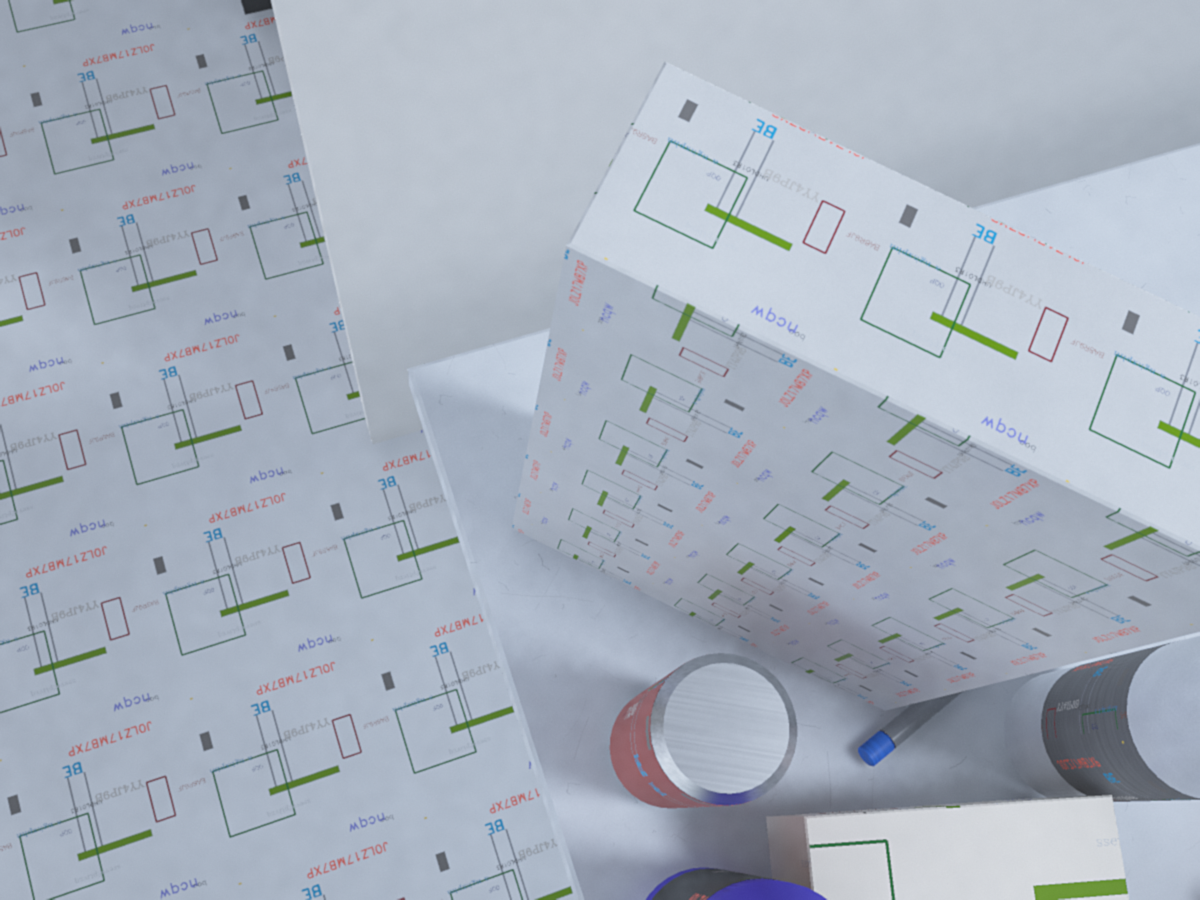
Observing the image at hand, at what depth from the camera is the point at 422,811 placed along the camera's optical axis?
122.5 cm

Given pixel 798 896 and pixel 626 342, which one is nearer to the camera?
pixel 626 342

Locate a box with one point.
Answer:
[859, 414]

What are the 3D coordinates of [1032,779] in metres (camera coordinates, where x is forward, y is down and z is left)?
(0.584, 0.150, -0.197)

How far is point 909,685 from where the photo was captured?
0.53 metres

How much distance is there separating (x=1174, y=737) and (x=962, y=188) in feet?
2.66

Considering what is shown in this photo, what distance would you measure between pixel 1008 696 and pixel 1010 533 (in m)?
0.29

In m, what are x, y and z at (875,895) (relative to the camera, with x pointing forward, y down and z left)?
(0.507, 0.176, -0.109)

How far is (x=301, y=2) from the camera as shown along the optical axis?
0.61 meters

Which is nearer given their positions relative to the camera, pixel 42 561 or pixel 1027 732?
pixel 1027 732

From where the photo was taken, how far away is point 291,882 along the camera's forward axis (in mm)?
1196

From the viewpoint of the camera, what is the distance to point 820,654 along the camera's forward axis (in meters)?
0.55

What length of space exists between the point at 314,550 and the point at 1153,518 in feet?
3.51

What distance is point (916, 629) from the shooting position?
456 mm

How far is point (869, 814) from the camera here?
51.5 centimetres

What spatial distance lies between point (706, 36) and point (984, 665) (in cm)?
45.4

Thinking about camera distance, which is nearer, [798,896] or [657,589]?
[798,896]

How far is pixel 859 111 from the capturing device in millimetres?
944
